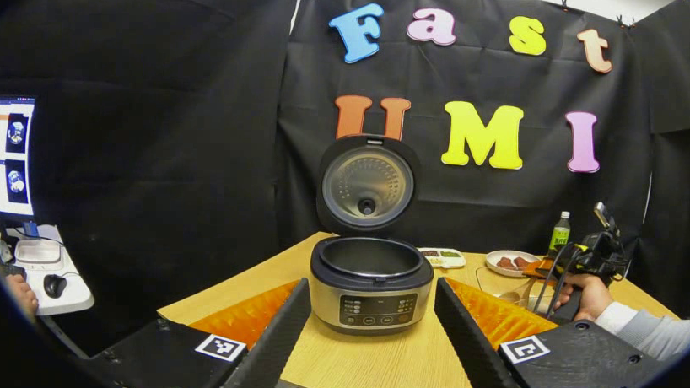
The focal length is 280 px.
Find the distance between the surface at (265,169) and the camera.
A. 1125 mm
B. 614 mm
A
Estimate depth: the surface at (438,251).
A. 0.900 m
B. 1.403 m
A
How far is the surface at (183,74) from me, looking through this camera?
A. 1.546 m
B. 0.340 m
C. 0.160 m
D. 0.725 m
D
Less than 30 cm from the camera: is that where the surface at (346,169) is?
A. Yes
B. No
B
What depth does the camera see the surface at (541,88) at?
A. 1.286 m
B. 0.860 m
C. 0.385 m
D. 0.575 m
B
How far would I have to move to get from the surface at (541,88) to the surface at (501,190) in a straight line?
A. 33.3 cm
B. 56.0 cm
B
